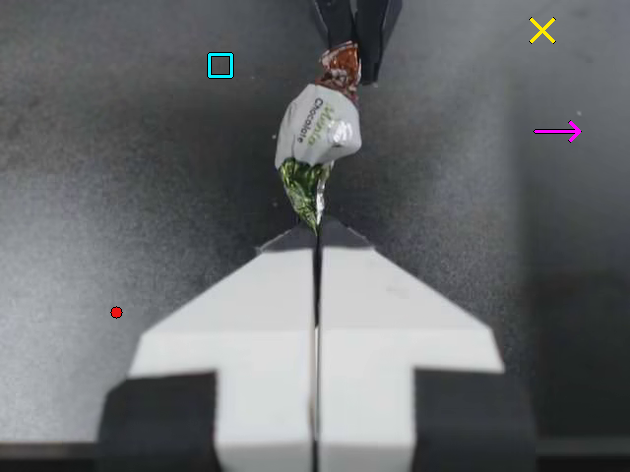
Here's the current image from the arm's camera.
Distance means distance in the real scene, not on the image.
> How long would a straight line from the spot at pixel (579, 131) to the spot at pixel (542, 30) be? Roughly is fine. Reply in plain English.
About 9cm apart.
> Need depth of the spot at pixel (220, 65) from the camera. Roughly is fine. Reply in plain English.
I'd estimate 44cm.
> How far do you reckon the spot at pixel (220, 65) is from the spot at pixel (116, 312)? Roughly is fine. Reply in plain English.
About 19cm, straight-line.
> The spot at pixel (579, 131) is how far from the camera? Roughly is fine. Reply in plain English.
It's 43cm away.
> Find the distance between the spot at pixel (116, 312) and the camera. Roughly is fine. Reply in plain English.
Close to 36cm.
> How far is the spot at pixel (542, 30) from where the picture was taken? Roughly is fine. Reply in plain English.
The spot at pixel (542, 30) sits about 46cm away.
